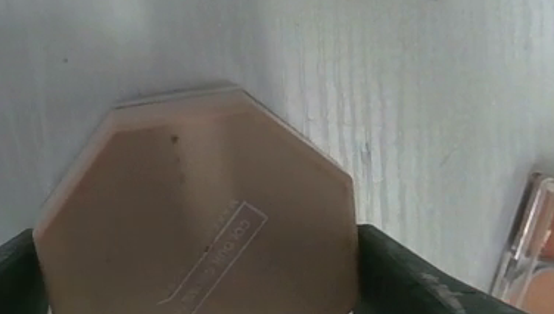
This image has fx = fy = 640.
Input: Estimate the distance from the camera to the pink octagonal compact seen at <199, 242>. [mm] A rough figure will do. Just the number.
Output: 117
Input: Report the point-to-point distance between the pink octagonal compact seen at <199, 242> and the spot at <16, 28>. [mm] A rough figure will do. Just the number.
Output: 62
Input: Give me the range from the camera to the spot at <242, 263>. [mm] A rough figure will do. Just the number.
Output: 120
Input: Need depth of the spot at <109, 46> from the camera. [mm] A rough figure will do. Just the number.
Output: 138
